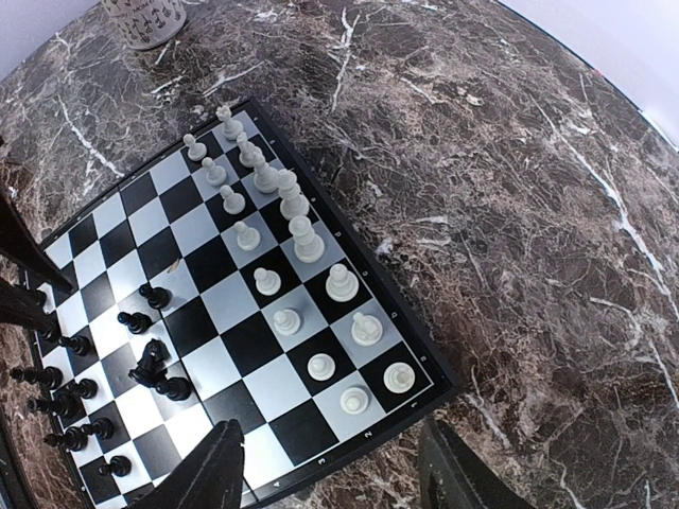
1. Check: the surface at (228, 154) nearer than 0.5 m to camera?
yes
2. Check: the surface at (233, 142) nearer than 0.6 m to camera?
yes
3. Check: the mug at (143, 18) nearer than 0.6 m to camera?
yes
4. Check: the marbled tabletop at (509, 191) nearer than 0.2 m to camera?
no
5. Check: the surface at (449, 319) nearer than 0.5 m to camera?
yes
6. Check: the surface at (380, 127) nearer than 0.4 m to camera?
yes
